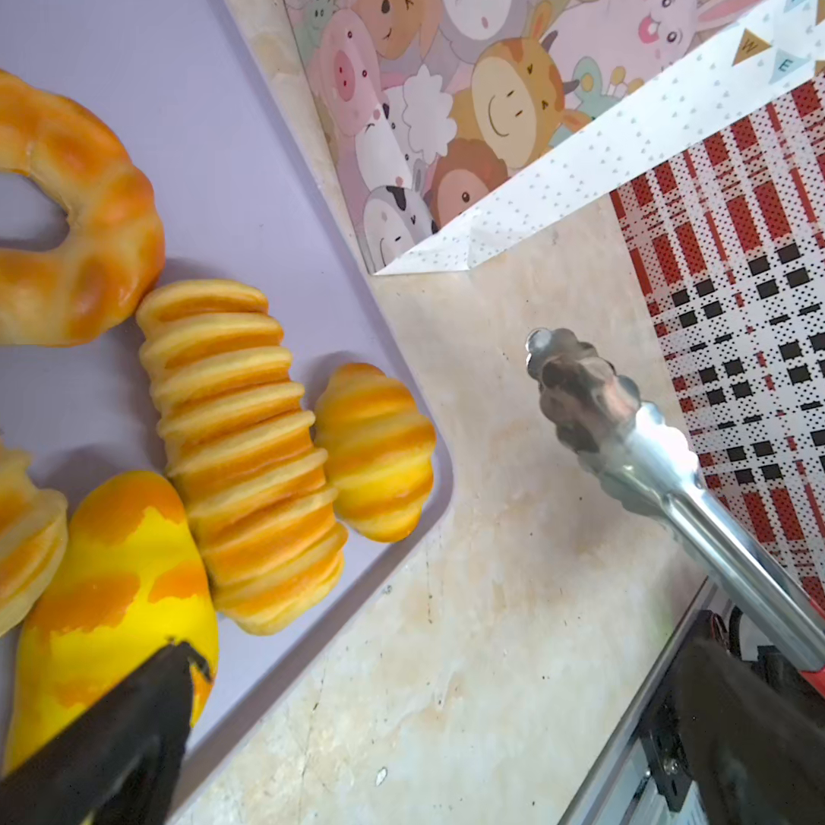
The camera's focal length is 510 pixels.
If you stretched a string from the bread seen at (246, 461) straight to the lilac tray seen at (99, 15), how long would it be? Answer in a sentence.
Taking depth into account, the bread seen at (246, 461) and the lilac tray seen at (99, 15) are 22.8 cm apart.

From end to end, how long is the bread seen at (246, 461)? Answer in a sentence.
Measured end to end, the bread seen at (246, 461) is approximately 14.0 cm.

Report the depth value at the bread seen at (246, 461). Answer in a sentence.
From the lens, the bread seen at (246, 461) is about 21.2 cm away.

